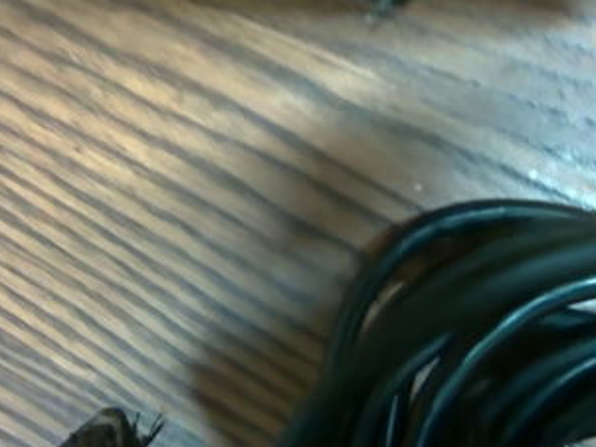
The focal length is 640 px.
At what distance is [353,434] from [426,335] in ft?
0.061

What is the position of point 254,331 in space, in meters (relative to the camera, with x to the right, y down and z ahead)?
(-0.008, 0.019, 0.116)

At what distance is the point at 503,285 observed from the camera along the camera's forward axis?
0.096 m

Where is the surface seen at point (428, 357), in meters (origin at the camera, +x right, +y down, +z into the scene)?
(0.020, 0.020, 0.097)

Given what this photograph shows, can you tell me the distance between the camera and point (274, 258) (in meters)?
0.116

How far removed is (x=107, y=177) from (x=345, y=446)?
6.5 centimetres

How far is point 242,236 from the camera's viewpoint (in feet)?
0.384

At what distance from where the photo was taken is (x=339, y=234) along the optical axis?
11.4cm

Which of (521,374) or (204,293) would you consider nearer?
(521,374)

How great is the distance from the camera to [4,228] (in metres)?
0.124

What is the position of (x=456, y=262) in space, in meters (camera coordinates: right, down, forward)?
(0.026, 0.006, 0.105)

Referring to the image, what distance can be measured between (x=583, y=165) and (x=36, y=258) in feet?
0.331

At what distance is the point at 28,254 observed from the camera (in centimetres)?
12.3

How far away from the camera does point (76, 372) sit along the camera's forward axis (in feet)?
0.395

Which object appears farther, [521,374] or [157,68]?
[157,68]

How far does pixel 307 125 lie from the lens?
0.116m

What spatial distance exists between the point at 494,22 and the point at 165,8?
61 mm

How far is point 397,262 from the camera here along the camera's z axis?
0.360 feet

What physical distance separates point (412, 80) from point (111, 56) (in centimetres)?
5.7
